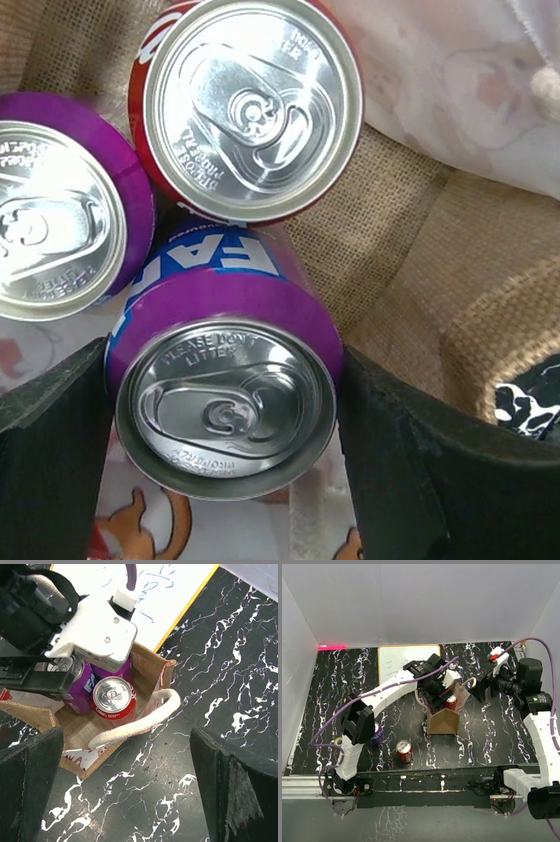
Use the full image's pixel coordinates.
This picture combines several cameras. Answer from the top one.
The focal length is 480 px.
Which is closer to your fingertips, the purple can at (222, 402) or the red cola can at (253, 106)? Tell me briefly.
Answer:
The purple can.
